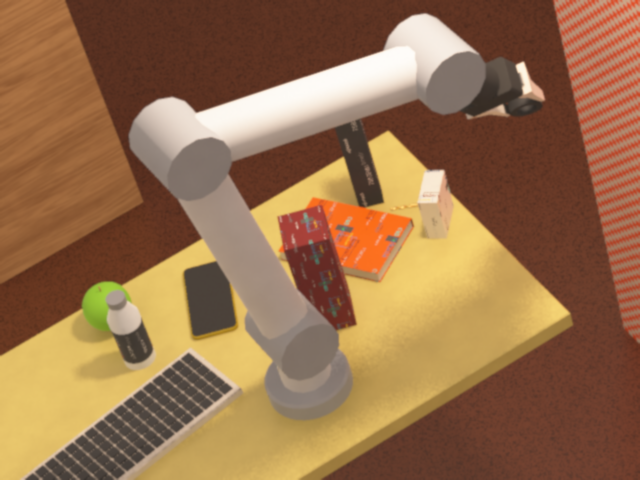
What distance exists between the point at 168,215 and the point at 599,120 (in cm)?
124.6

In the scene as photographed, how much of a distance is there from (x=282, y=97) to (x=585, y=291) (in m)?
1.58

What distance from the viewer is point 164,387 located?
3983 millimetres

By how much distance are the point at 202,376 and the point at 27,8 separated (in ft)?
4.16

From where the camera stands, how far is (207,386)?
3965 millimetres

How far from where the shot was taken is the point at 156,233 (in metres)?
5.36

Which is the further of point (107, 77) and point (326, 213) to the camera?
point (107, 77)

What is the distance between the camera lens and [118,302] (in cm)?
395.4

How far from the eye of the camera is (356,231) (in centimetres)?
411.5

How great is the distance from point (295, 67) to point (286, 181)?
13.55 inches

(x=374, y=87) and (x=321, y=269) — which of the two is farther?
(x=321, y=269)

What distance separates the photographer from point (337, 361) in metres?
3.92

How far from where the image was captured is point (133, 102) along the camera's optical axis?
5660mm

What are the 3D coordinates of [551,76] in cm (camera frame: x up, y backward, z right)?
(33.7, -542.1, 47.7)

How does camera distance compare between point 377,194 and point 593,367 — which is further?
point 593,367

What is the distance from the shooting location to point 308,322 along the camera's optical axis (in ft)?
12.43

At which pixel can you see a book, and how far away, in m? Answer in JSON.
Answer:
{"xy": [364, 237], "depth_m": 4.102}

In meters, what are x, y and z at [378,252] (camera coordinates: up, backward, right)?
(-0.019, -4.073, 0.091)
